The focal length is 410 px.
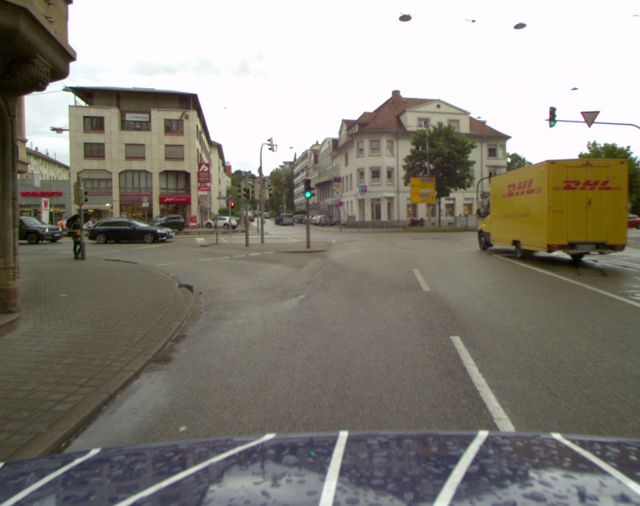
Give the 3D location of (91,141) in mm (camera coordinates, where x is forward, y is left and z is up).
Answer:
(48107, 25829, 12800)

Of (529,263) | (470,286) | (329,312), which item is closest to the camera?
(329,312)

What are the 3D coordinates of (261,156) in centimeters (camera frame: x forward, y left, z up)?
(2100, 287, 493)

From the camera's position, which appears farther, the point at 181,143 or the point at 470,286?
the point at 181,143

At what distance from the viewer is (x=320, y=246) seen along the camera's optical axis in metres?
19.8

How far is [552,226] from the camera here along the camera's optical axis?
1028cm

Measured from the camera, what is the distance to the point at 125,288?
1015 centimetres

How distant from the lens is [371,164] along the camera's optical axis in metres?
47.0

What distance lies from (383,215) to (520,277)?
125ft

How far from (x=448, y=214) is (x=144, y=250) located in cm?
3888

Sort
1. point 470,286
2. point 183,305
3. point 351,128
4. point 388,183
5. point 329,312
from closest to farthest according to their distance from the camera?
point 329,312
point 183,305
point 470,286
point 388,183
point 351,128

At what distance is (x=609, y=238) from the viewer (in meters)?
10.0

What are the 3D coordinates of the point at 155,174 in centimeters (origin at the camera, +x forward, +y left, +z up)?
(4912, 1901, 921)

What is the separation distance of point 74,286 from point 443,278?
29.4ft

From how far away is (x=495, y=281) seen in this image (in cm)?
913

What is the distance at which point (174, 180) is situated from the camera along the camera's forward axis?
168 ft

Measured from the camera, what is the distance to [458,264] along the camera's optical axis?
39.6ft

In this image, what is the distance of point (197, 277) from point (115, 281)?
6.69ft

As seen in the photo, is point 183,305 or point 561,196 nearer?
point 183,305

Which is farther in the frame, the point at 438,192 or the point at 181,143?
the point at 181,143

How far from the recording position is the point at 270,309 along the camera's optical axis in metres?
7.49

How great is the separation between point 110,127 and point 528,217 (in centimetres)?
4881

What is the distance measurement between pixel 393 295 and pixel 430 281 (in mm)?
1666
